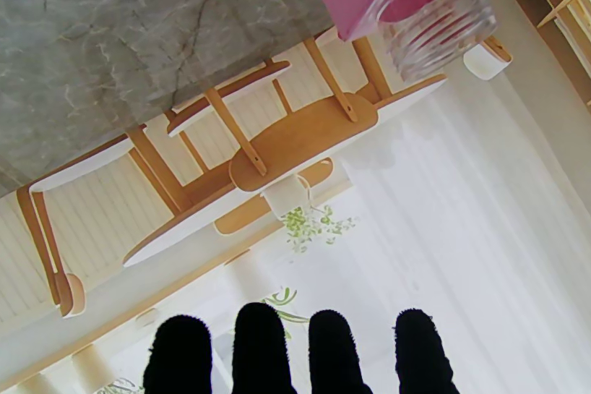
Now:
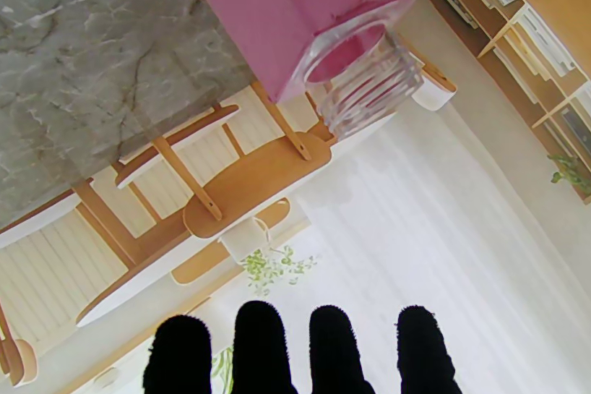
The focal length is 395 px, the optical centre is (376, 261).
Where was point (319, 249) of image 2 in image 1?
[358, 211]
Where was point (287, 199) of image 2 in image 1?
[331, 160]
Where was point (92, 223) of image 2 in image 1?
[143, 169]
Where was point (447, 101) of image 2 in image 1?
[501, 71]
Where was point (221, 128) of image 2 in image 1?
[271, 83]
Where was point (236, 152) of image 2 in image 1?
[284, 108]
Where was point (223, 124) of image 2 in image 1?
[273, 80]
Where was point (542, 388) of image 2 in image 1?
[569, 371]
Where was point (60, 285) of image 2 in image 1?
[110, 226]
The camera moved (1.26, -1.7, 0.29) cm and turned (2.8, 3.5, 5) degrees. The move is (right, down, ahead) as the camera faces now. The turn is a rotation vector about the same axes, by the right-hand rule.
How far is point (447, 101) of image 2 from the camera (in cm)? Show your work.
Match in image 1: (501, 71)
Lens distortion: small
Without the rotation = (501, 71) rotated by (-2.8, -3.5, -5) degrees = (457, 88)
Shift in y = 88 - 101 = -13 px
Pixels from centre = 88 - 261 = -173 px
Depth = (focal length * move down - pixels from centre * move ahead) / shift = (395 * (-1.7) - (-173) * 0.29) / (-13) = (-671.5 - (-50.17)) / (-13) = -621.33 / (-13) = 47.8 cm
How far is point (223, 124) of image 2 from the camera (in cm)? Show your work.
Match in image 1: (273, 80)
Lens distortion: small
Without the rotation = (273, 80) rotated by (-2.8, -3.5, -5) degrees = (235, 110)
Shift in y = 110 - 124 = -14 px
Pixels from centre = 110 - 261 = -151 px
Depth = (focal length * move down - pixels from centre * move ahead) / shift = (395 * (-1.7) - (-151) * 0.29) / (-14) = (-671.5 - (-43.79)) / (-14) = -627.71 / (-14) = 44.8 cm
